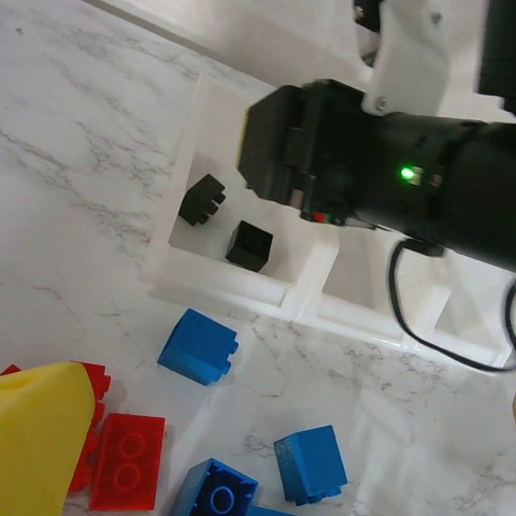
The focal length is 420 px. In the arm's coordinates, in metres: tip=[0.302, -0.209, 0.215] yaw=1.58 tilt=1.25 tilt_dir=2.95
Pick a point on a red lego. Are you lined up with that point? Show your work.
Red lego: pixel (126, 470)
Spot straight below the gripper: (117, 497)
Gap right in the picture ~ 0.001 m
Gap up in the picture ~ 0.014 m
Picture right, in the arm's axes = (cos(yaw), sin(yaw)) = (cos(1.58), sin(1.58)) = (-0.009, 1.000)
Picture up, in the arm's axes = (-sin(yaw), cos(yaw)) = (-1.000, -0.009)
Move = gap right * picture right + gap up * picture up = 0.001 * (-0.009, 1.000) + 0.014 * (-1.000, -0.009) = (-0.014, 0.001) m
New position = tip + move = (0.302, -0.209) + (-0.014, 0.001) = (0.288, -0.208) m
Distance to move = sqrt((-0.014)**2 + 0.001**2) = 0.014 m
Lined up (within 0.02 m)? 0.014 < 0.02, so yes
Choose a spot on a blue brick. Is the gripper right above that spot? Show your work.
Blue brick: pixel (307, 456)
Spot straight below the gripper: (117, 497)
Gap right in the picture ~ 0.109 m
Gap up in the picture ~ 0.034 m
Picture right, in the arm's axes = (cos(yaw), sin(yaw)) = (cos(1.58), sin(1.58)) = (-0.009, 1.000)
Picture up, in the arm's axes = (-sin(yaw), cos(yaw)) = (-1.000, -0.009)
Move = gap right * picture right + gap up * picture up = 0.109 * (-0.009, 1.000) + 0.034 * (-1.000, -0.009) = (-0.035, 0.109) m
New position = tip + move = (0.302, -0.209) + (-0.035, 0.109) = (0.267, -0.100) m
Distance to move = sqrt((-0.035)**2 + 0.109**2) = 0.114 m
Lined up (within 0.02 m)? 0.114 >= 0.02, so no
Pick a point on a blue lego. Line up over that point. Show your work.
Blue lego: pixel (198, 348)
Spot straight below the gripper: (117, 497)
Gap right in the picture ~ 0.025 m
Gap up in the picture ~ 0.087 m
Picture right, in the arm's axes = (cos(yaw), sin(yaw)) = (cos(1.58), sin(1.58)) = (-0.009, 1.000)
Picture up, in the arm's axes = (-sin(yaw), cos(yaw)) = (-1.000, -0.009)
Move = gap right * picture right + gap up * picture up = 0.025 * (-0.009, 1.000) + 0.087 * (-1.000, -0.009) = (-0.087, 0.024) m
New position = tip + move = (0.302, -0.209) + (-0.087, 0.024) = (0.215, -0.185) m
Distance to move = sqrt((-0.087)**2 + 0.024**2) = 0.090 m
Lined up before the move (within 0.02 m)? 0.090 >= 0.02, so no
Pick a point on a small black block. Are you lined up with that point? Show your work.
Small black block: pixel (248, 252)
Spot straight below the gripper: (117, 497)
Gap right in the picture ~ 0.053 m
Gap up in the picture ~ 0.183 m
Picture right, in the arm's axes = (cos(yaw), sin(yaw)) = (cos(1.58), sin(1.58)) = (-0.009, 1.000)
Picture up, in the arm's axes = (-sin(yaw), cos(yaw)) = (-1.000, -0.009)
Move = gap right * picture right + gap up * picture up = 0.053 * (-0.009, 1.000) + 0.183 * (-1.000, -0.009) = (-0.183, 0.051) m
New position = tip + move = (0.302, -0.209) + (-0.183, 0.051) = (0.119, -0.158) m
Distance to move = sqrt((-0.183)**2 + 0.051**2) = 0.190 m
Lined up (within 0.02 m)? 0.190 >= 0.02, so no
